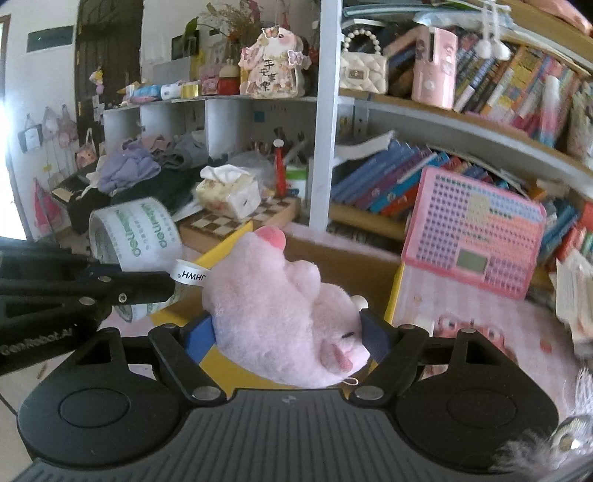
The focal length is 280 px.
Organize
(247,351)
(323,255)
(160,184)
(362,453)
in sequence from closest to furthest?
1. (362,453)
2. (247,351)
3. (323,255)
4. (160,184)

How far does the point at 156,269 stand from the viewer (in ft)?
0.48

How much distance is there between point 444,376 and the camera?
2.27 inches

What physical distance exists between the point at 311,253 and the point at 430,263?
11.78 inches

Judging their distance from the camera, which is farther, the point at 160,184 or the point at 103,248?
the point at 160,184

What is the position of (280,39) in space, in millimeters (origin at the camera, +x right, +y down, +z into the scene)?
(-15, -464, 489)

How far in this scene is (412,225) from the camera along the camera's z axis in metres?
0.54

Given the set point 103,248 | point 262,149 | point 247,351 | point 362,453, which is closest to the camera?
point 362,453

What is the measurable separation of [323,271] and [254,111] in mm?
782

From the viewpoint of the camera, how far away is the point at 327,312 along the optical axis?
0.405 ft

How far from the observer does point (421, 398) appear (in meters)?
0.05

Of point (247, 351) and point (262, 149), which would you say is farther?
point (262, 149)

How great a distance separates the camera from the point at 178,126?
3.617 ft

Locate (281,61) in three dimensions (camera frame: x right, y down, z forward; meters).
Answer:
(-0.014, -0.415, 0.519)

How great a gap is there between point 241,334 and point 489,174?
2.041ft

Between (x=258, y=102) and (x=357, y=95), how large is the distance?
21.07 inches

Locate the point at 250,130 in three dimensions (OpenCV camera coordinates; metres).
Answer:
(-0.137, -0.434, 0.962)

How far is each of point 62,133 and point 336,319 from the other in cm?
266.7

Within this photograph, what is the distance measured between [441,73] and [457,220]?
0.981 ft

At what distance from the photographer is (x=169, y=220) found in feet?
0.53

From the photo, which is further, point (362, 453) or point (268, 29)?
point (268, 29)

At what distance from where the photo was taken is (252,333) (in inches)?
4.58

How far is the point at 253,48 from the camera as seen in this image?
518 millimetres
